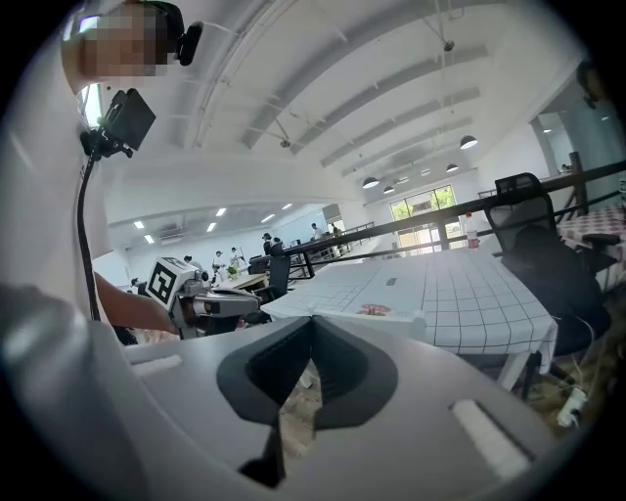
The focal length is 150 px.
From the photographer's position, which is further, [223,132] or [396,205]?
[396,205]

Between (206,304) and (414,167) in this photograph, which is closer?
(206,304)

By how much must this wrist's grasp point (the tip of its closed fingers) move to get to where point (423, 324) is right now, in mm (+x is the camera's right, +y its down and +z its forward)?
(248, 119, 151)

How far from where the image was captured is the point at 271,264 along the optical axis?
6.758 ft

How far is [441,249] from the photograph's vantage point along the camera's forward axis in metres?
0.90

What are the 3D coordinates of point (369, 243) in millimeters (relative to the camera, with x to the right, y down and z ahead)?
(2331, -115, 5930)

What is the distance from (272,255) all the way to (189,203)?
1890mm

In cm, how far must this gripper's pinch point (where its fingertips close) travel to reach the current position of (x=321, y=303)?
65.6

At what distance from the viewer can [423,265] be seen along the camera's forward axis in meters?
0.73

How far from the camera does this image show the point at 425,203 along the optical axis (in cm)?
495.1

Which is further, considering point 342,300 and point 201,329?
point 342,300

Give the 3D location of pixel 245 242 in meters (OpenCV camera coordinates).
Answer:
(-2.308, -0.126, 4.734)

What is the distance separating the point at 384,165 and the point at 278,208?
4584 mm

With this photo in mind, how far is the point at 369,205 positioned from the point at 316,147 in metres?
3.21

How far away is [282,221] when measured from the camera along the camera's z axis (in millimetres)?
5311

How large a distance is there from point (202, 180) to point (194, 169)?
29.4 cm

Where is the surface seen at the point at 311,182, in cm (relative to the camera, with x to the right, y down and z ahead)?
(-5.3, -194.3, 431.5)

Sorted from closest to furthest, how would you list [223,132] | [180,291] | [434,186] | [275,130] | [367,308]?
1. [180,291]
2. [367,308]
3. [223,132]
4. [275,130]
5. [434,186]

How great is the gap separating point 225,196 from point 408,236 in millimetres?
6872

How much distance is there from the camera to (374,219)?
5760 mm

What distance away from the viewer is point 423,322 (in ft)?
0.84

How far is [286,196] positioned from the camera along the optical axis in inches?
143.92

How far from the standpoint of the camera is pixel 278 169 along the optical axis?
11.665 feet

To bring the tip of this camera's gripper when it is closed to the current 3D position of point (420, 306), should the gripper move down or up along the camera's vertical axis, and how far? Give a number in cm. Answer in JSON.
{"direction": "down", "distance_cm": 15.7}

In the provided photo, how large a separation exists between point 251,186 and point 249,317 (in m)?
2.73

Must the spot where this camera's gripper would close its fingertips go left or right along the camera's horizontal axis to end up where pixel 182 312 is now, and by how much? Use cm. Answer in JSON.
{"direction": "left", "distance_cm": 19.3}

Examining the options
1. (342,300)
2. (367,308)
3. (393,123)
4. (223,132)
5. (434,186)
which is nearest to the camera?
(367,308)
